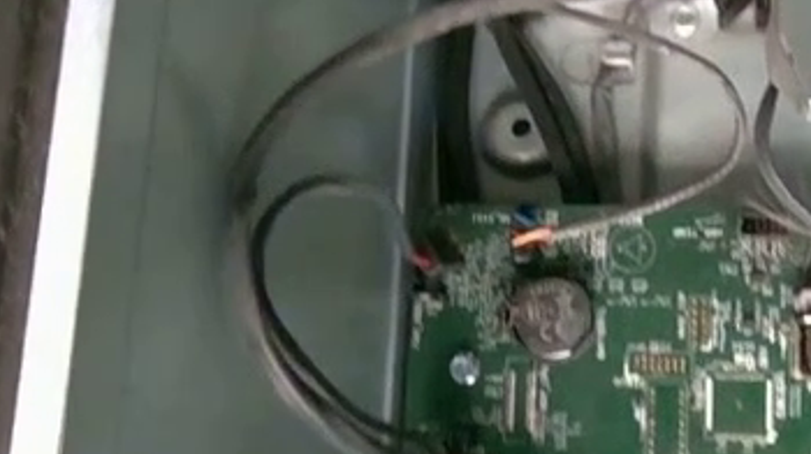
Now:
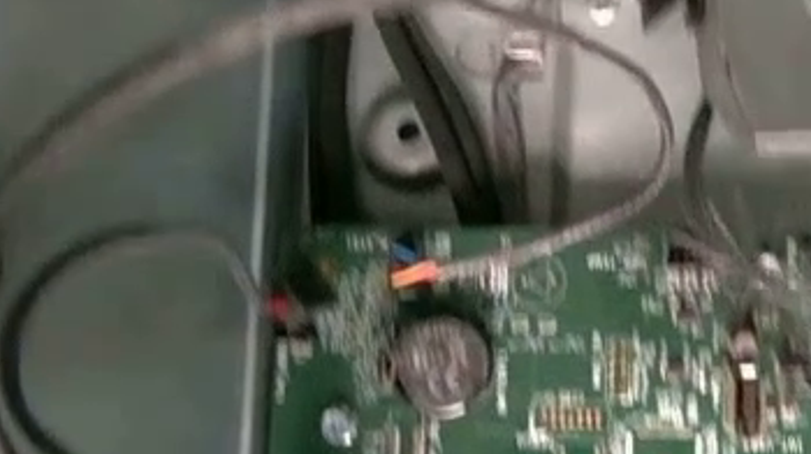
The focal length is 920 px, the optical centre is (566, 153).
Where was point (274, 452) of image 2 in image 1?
[410, 390]
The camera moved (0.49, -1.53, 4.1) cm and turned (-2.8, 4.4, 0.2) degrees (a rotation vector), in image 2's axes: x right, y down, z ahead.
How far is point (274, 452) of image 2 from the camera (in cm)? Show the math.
In image 1: (410, 390)
Lens distortion: small
Corrected for the turn = (410, 390) rotated by (2.8, -4.4, -0.2) degrees = (339, 347)
Disparity in y = 347 - 452 = -105 px
Pixels from centre = 347 - 153 = 194 px
Depth = (focal length * move down - pixels from centre * move ahead) / disparity = (920 * (-1.53) - 194 * 4.1) / (-105) = (-1407.6 - 795.4) / (-105) = -2203 / (-105) = 21.0 cm
